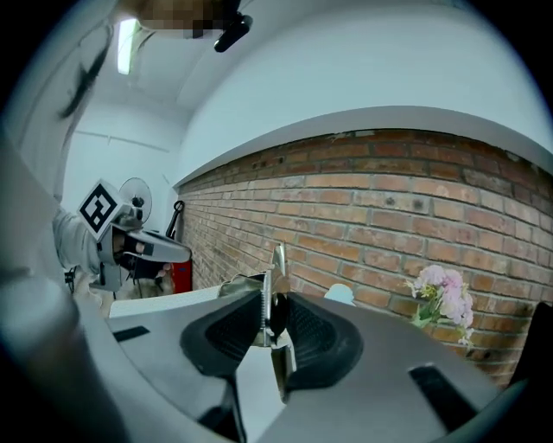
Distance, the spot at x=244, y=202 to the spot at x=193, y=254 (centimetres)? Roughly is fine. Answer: ~102 cm.
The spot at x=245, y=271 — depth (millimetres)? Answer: ~678 mm.
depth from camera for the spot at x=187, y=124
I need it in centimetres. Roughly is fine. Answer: ~200 cm.
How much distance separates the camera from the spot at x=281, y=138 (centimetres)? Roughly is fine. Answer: ~49 cm.
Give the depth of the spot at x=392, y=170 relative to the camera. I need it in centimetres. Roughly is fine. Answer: ~30 cm.
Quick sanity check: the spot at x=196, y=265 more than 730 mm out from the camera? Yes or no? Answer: Yes.
